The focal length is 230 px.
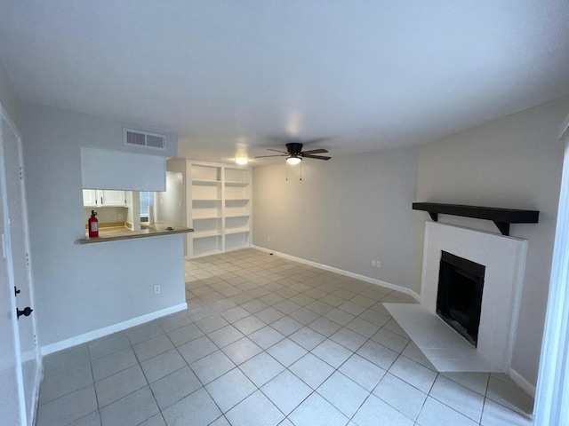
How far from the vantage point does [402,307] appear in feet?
10.9

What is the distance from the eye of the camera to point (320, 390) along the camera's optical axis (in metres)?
1.91

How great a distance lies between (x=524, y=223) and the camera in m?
1.97

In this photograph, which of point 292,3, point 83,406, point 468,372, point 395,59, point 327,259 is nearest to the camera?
point 292,3

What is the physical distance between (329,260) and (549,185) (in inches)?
138

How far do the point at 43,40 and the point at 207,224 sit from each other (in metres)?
5.25

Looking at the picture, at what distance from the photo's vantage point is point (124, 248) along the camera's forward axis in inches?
107

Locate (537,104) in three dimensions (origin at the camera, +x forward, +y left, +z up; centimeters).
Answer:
(194, -215, 93)

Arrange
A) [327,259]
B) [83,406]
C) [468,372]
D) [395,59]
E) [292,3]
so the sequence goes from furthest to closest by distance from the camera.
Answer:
[327,259]
[468,372]
[83,406]
[395,59]
[292,3]

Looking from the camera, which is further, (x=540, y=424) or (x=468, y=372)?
(x=468, y=372)

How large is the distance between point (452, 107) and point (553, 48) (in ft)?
2.80

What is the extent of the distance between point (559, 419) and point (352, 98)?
8.05 ft

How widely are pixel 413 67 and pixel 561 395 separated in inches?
84.9

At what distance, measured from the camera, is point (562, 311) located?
140 cm

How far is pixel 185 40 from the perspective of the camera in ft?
3.81

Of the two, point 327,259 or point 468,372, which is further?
point 327,259

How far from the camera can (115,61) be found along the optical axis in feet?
4.48

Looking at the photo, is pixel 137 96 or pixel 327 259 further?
pixel 327 259

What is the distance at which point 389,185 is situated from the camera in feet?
12.9

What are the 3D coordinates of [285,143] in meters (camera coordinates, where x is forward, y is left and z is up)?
(3.45, -0.02, 1.06)

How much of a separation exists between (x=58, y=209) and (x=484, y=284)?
4423mm

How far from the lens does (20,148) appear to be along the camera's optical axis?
1948mm

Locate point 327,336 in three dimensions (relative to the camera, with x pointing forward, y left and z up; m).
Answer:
(2.64, -0.50, -1.44)
